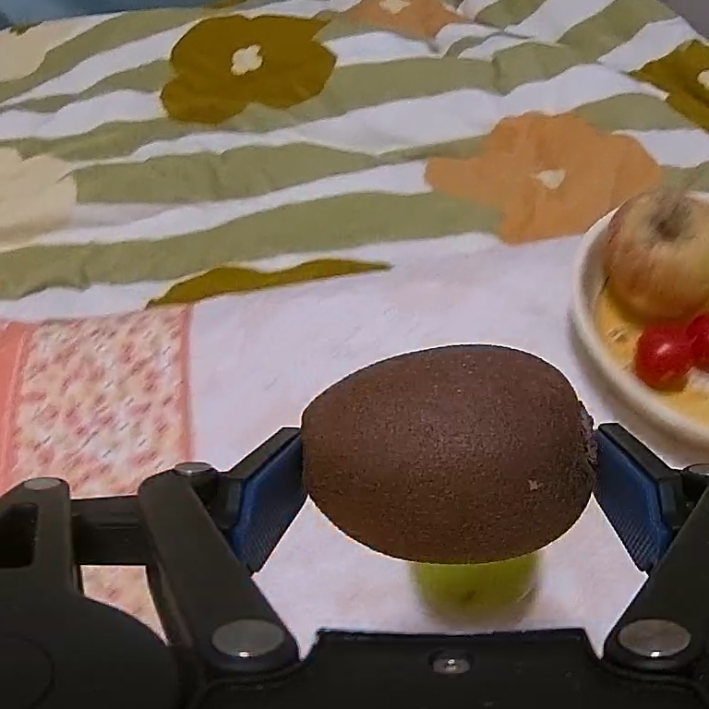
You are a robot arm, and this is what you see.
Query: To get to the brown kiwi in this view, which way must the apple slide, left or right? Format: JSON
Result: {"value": "left"}
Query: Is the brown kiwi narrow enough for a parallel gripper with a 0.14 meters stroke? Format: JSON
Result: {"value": true}
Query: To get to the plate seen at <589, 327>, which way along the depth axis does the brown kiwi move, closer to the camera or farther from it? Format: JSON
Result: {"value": "farther"}
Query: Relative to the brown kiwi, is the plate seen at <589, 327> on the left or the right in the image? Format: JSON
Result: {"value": "right"}
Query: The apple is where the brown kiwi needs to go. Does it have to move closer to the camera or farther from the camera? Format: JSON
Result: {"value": "farther"}
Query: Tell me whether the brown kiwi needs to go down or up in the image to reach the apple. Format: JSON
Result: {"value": "up"}
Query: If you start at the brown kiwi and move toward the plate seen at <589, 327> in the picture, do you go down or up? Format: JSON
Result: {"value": "up"}
